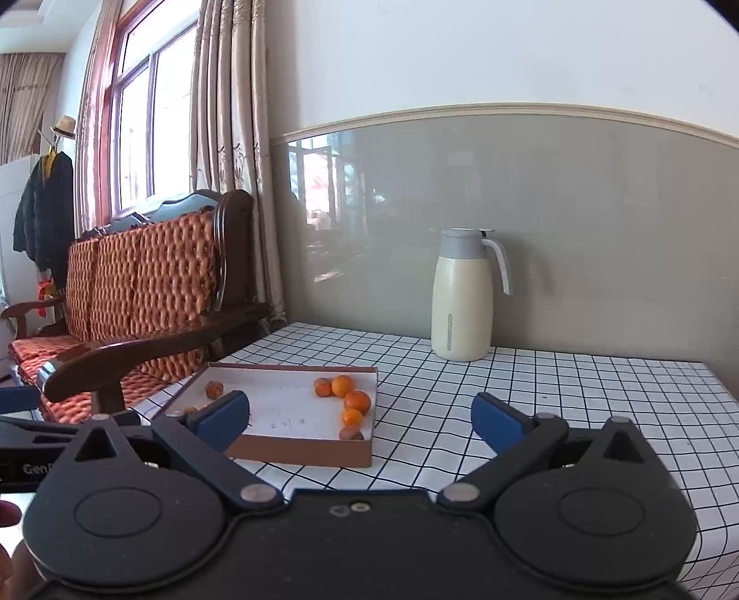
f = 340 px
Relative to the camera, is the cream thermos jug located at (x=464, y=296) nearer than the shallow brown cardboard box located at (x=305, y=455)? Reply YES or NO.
NO
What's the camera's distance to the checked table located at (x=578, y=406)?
496 millimetres
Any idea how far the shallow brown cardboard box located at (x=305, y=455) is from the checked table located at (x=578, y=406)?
451 millimetres
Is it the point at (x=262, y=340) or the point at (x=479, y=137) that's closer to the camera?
the point at (x=479, y=137)
